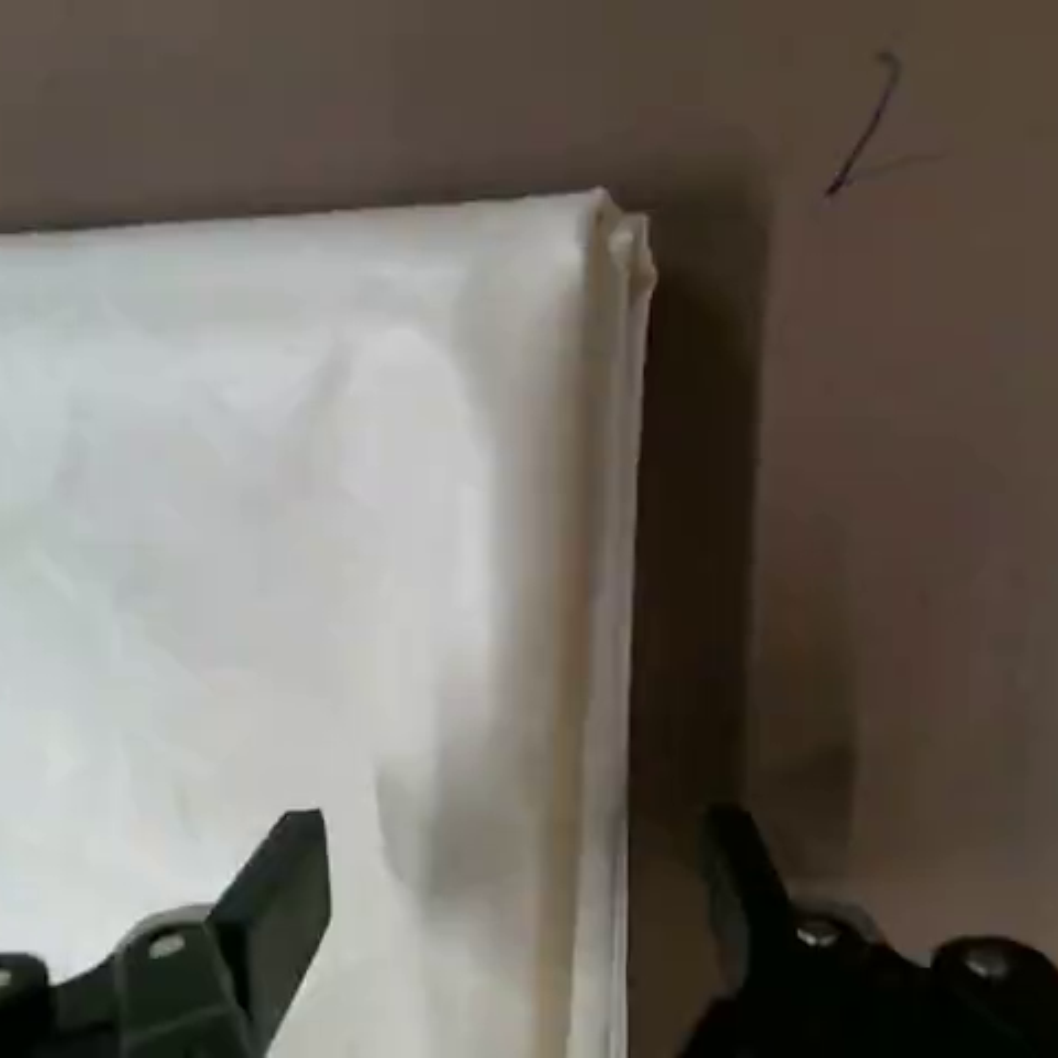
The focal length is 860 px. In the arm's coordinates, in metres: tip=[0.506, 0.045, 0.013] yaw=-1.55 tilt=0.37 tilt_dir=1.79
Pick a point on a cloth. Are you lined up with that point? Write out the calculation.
Cloth: pixel (250, 508)
Spot straight below the gripper: (522, 831)
Gap right in the picture ≈ -0.046 m
Gap up in the picture ≈ 0.060 m
Picture right, in the arm's axes = (cos(yaw), sin(yaw)) = (cos(-1.55), sin(-1.55)) = (0.021, -1.000)
Picture up, in the arm's axes = (-sin(yaw), cos(yaw)) = (1.000, 0.021)
Move = gap right * picture right + gap up * picture up = -0.046 * (0.021, -1.000) + 0.060 * (1.000, 0.021) = (0.059, 0.047) m
Target = tip + move = (0.506, 0.045) + (0.059, 0.047) = (0.565, 0.092) m
Length of the move = sqrt(0.059^2 + 0.047^2) = 0.075 m
Lined up (within 0.02 m)? 0.075 >= 0.02, so no
